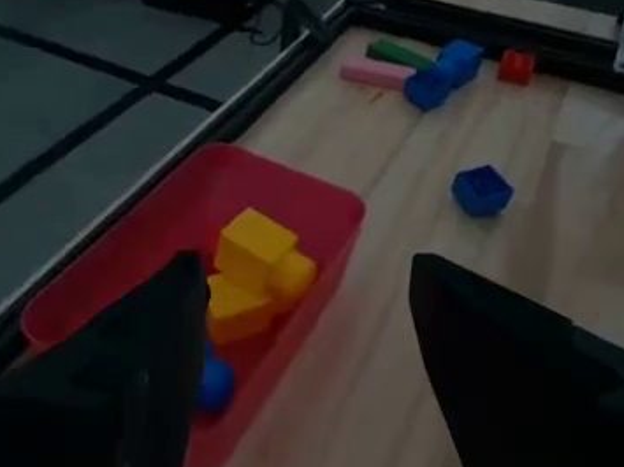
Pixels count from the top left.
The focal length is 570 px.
> How much do the fingers need to go left or right to get in line with the blue block near (482,190)? I need it in centimetres. Round it.
Right 16 centimetres
> How far is it from the fingertips to the yellow block near (255,241)? I need it in centimetres. Round it.
Around 23 centimetres
> Along the approach direction, how far must the gripper still advance to reach the blue block near (482,190)? I need it in centimetres. Round it.
Around 31 centimetres
